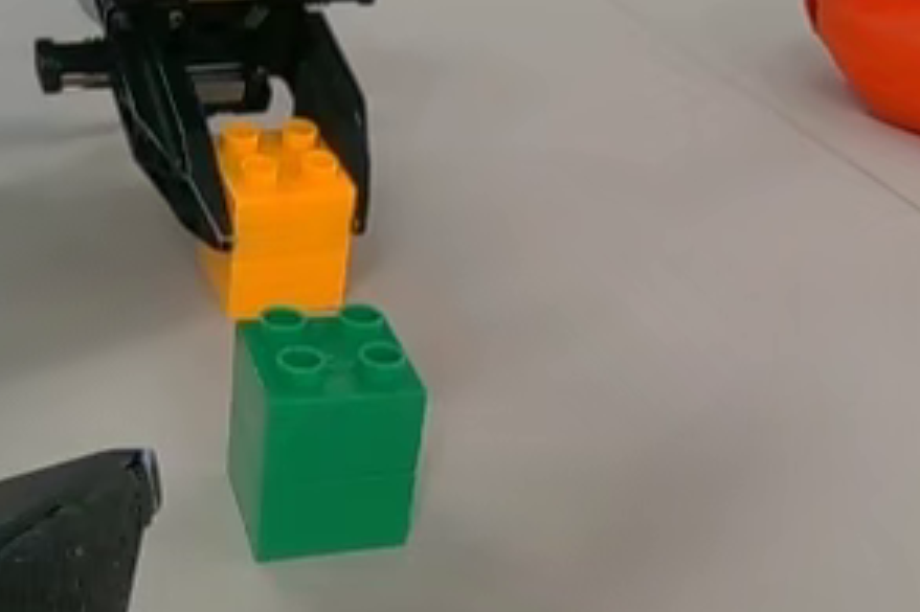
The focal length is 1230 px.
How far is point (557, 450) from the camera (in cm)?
29.3
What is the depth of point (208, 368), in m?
0.299
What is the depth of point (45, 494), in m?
0.086
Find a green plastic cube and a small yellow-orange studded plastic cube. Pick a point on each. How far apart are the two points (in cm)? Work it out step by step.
Green plastic cube: pixel (328, 384), depth ≈ 23.5 cm
Small yellow-orange studded plastic cube: pixel (290, 199), depth ≈ 30.3 cm
Gap in the image plane ≈ 5.0 cm
Depth gap = 30.3 - 23.5 = 6.8 cm
Straight-line distance = sqrt(gap in the image plane^2 + depth gap^2) = sqrt(5.0^2 + 6.8^2) = 8.4 cm
